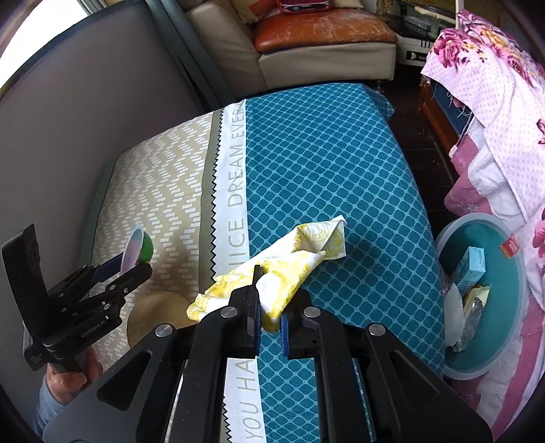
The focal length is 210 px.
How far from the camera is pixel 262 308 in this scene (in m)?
0.088

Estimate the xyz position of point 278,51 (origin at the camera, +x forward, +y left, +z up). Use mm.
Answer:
(680, -42, 717)

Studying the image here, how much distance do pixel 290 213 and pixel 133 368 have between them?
188 mm

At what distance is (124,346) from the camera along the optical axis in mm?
205

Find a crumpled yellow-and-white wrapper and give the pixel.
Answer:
(302, 258)

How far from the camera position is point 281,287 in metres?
0.094

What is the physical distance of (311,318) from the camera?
0.073 meters

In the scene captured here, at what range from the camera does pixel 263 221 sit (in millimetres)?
217

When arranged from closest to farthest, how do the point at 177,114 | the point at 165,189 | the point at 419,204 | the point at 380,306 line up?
the point at 380,306 → the point at 419,204 → the point at 165,189 → the point at 177,114

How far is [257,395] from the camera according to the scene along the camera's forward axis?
0.148 m

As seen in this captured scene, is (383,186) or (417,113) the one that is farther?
(417,113)

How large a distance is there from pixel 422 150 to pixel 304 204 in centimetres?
84.4

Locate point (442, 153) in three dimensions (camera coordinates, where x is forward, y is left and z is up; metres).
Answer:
(0.646, -0.758, 0.288)

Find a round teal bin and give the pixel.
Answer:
[477, 215]

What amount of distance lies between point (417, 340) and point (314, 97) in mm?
332

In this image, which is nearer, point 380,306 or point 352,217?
point 380,306

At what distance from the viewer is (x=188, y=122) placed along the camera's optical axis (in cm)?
33.7

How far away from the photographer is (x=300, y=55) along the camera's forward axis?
678 millimetres

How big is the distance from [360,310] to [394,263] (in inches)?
2.10
